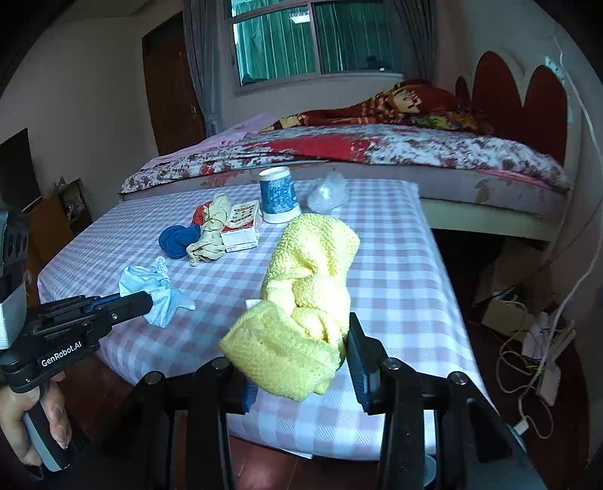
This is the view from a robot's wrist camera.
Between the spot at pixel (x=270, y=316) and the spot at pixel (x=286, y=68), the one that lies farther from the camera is the spot at pixel (x=286, y=68).
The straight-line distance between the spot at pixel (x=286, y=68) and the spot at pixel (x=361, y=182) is 1.95 m.
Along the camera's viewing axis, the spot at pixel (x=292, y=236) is 0.13 m out.
